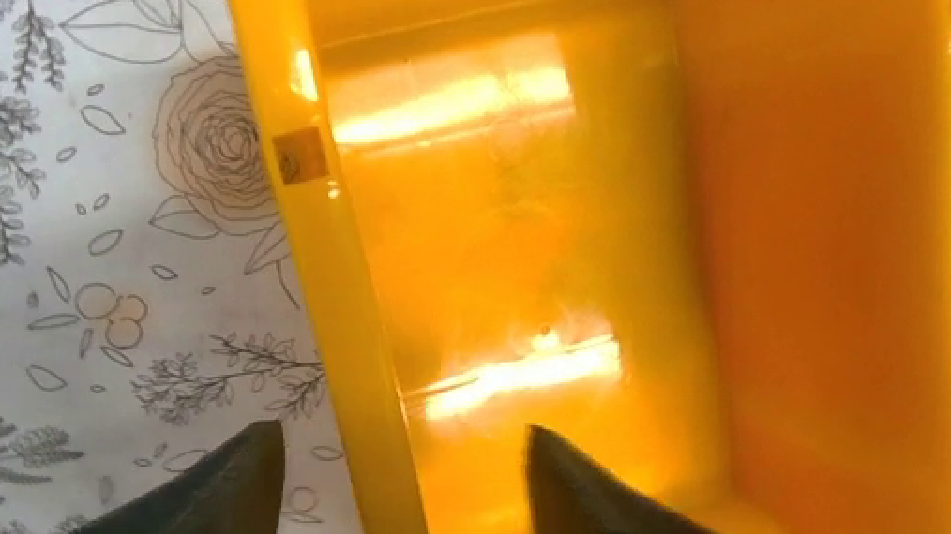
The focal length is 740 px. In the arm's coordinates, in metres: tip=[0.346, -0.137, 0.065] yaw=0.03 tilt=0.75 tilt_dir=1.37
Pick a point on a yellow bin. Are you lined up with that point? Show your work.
Yellow bin: pixel (627, 165)
Where the gripper would land, going straight down: (404, 444)
Error right in the picture ≈ 0.068 m
Error up in the picture ≈ 0.061 m
Picture right, in the arm's axes = (cos(yaw), sin(yaw)) = (cos(0.03), sin(0.03)) = (1.000, 0.030)
Picture up, in the arm's axes = (-sin(yaw), cos(yaw)) = (-0.030, 1.000)
Move = error right · picture right + error up · picture up = 0.068 · (1.000, 0.030) + 0.061 · (-0.030, 1.000) = (0.066, 0.063) m
Goal = tip + move = (0.346, -0.137) + (0.066, 0.063) = (0.412, -0.074) m
Distance to move = √(0.066² + 0.063²) = 0.091 m
Lined up (within 0.02 m)? 0.091 ≥ 0.02, so no
